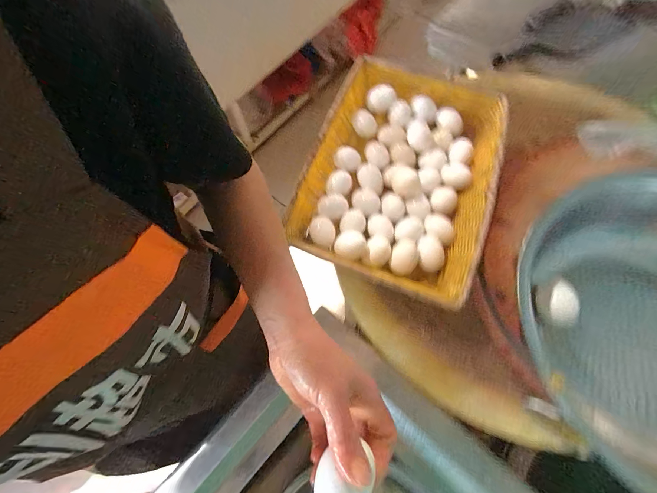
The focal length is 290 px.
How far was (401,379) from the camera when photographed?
1.410 feet

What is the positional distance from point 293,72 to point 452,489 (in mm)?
1708

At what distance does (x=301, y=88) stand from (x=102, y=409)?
1.653 m

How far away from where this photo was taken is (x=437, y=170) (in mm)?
517

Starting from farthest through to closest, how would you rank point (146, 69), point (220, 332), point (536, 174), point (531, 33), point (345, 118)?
1. point (531, 33)
2. point (345, 118)
3. point (536, 174)
4. point (220, 332)
5. point (146, 69)

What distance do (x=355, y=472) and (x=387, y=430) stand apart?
0.051m

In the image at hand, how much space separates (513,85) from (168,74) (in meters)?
0.774

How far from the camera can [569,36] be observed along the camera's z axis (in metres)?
0.681

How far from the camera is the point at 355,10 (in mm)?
1635

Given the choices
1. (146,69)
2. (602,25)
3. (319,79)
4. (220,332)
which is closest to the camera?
(146,69)

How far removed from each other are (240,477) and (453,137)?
65.6 cm

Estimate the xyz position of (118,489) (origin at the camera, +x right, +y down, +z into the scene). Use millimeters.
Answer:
(-796, 920, 1114)

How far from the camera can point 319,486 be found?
0.210 meters

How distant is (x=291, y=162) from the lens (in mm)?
484

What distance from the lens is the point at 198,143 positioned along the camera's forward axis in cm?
24.0

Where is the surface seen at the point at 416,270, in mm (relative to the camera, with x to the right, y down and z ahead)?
(140, 37, 468)

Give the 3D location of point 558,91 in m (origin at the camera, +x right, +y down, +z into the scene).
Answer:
(0.504, -0.339, 0.643)

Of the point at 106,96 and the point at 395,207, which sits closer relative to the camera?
the point at 106,96

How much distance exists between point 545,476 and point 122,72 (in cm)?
61.2

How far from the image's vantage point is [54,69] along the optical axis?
0.586 ft

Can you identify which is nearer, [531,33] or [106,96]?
[106,96]

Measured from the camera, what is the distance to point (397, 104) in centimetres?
55.6

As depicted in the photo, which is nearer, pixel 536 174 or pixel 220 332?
pixel 220 332
